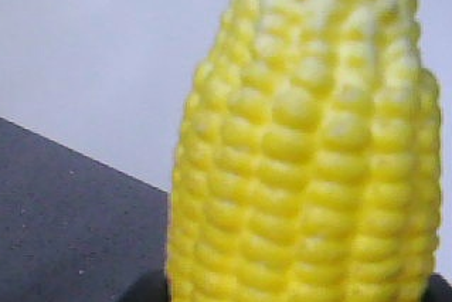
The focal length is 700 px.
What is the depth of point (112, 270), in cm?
73.2
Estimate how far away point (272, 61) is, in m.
0.089
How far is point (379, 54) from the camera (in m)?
0.090
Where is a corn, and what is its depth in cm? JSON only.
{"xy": [305, 219], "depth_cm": 9.1}
